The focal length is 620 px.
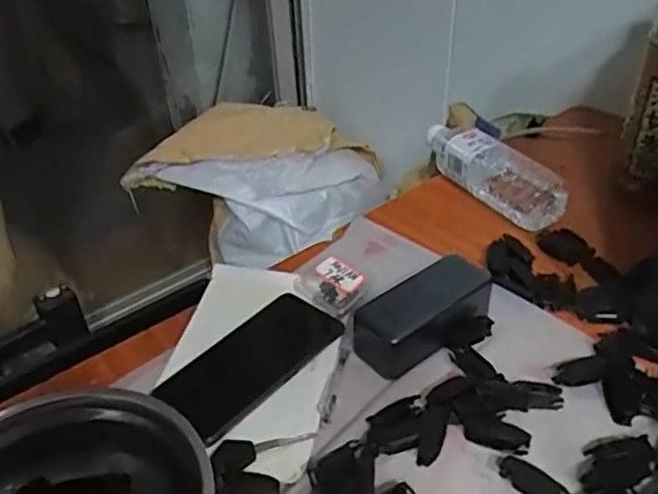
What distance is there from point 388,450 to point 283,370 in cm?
11.4

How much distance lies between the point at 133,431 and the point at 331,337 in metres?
0.19

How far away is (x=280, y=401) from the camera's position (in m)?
0.51

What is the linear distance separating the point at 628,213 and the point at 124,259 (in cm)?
111.2

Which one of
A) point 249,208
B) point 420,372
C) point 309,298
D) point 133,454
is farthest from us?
point 249,208

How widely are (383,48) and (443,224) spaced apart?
0.86m

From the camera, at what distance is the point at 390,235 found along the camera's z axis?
2.188ft

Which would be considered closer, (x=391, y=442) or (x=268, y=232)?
(x=391, y=442)

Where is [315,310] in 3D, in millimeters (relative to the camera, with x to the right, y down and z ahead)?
(-13, 59, 583)

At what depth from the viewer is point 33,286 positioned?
1277mm

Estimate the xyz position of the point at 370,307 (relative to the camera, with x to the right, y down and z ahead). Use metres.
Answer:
(0.036, 0.053, 0.539)

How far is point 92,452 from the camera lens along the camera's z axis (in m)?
0.46

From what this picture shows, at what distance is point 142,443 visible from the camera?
0.46m

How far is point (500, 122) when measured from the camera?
101.7 centimetres

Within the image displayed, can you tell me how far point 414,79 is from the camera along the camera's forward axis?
1448mm

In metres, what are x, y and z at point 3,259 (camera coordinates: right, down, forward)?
(-0.647, 0.024, 1.241)

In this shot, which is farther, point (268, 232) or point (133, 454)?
point (268, 232)

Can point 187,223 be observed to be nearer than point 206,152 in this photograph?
No

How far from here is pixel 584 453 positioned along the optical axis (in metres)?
0.46

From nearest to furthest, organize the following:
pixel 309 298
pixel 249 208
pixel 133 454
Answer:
pixel 133 454 → pixel 309 298 → pixel 249 208

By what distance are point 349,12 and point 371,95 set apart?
188 millimetres

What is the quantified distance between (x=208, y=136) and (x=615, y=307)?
848 millimetres

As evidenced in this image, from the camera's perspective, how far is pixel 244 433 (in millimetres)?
488
